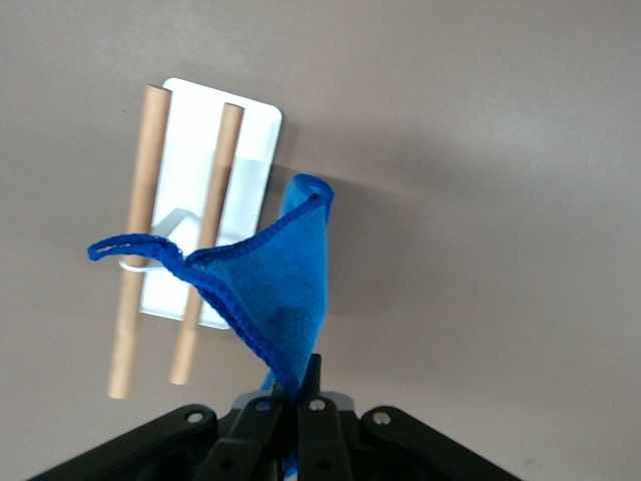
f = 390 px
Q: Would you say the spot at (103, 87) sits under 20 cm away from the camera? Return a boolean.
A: False
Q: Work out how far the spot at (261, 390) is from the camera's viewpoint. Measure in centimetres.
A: About 13.5 cm.
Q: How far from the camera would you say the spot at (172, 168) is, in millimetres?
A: About 373 mm.
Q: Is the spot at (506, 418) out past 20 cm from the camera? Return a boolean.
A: True
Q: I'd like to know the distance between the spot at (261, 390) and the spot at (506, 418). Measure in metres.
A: About 0.498 m.
